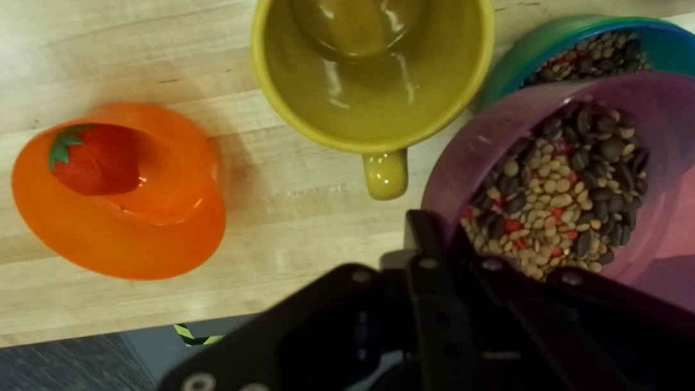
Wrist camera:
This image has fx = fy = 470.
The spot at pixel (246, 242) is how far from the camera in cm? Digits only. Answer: 35.6
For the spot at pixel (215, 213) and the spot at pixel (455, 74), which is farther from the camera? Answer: spot at pixel (215, 213)
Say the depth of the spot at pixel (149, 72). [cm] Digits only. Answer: 27.6
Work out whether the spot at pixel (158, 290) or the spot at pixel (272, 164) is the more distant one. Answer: spot at pixel (158, 290)
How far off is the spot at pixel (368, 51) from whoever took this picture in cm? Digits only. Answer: 26.1
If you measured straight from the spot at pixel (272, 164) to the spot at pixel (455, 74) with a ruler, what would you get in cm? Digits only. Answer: 16.0
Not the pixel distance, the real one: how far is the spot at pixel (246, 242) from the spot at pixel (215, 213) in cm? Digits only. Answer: 6.2
